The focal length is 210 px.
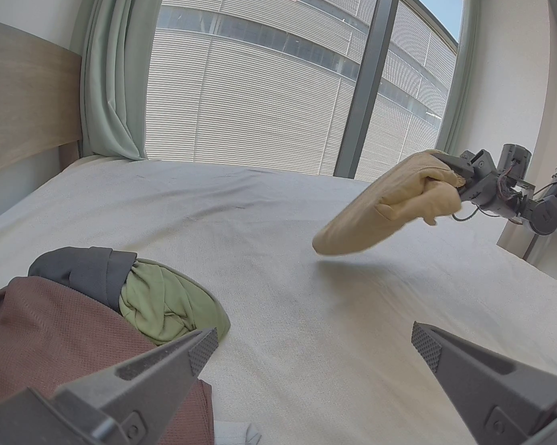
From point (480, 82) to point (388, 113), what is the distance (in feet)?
3.643

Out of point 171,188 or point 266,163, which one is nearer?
point 171,188

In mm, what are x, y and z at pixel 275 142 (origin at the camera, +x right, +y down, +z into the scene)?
(-29, -503, 1272)

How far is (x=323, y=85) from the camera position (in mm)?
1208

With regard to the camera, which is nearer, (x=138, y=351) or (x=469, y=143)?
(x=138, y=351)

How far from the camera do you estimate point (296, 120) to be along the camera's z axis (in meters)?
1.261

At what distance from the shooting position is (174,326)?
0.643 ft

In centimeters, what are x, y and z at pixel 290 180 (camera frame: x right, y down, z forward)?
(5.3, -20.3, 99.4)

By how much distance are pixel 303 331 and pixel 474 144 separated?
86.97 inches

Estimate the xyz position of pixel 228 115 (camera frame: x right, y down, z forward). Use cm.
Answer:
(-29.2, -59.3, 108.9)

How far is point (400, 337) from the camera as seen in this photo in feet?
0.782

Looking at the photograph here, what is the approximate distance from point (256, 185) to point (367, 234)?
60.1cm

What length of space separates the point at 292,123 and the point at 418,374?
1.357 m

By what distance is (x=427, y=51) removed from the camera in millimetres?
1207

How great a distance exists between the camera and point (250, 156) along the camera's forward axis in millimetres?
1246

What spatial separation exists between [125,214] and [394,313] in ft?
1.825

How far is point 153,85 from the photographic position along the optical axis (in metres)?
0.854

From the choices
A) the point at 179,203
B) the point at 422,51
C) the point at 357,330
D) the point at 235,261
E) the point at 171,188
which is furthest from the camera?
the point at 422,51

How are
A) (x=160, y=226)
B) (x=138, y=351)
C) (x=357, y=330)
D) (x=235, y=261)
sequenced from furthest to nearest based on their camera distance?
(x=160, y=226)
(x=235, y=261)
(x=357, y=330)
(x=138, y=351)

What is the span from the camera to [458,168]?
22.9 centimetres

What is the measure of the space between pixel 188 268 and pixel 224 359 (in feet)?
0.529

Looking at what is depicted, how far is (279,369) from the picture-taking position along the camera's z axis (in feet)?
0.636

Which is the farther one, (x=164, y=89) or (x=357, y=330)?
(x=164, y=89)
